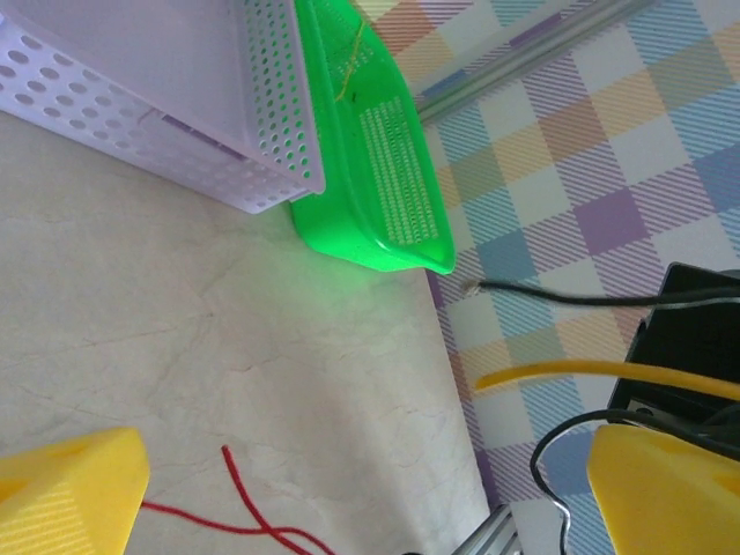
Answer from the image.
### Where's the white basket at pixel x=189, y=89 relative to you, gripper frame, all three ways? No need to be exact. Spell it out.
Sixteen centimetres to the left, five centimetres up, thirty-nine centimetres forward.

